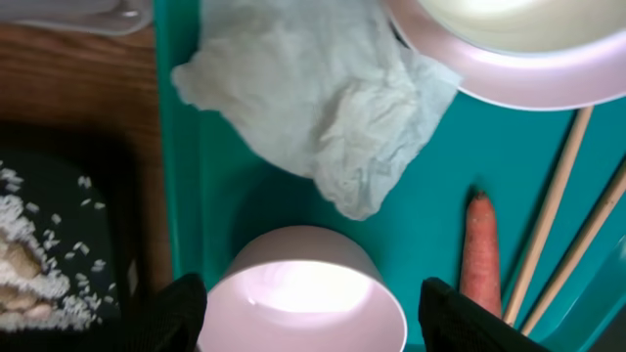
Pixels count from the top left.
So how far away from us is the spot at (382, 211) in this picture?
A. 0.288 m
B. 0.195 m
B
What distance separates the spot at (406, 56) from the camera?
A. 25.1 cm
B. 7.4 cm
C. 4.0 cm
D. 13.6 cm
D
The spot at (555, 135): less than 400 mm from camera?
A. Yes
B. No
A
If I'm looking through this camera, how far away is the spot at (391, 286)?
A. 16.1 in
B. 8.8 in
B
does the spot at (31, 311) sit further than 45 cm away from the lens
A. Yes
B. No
B
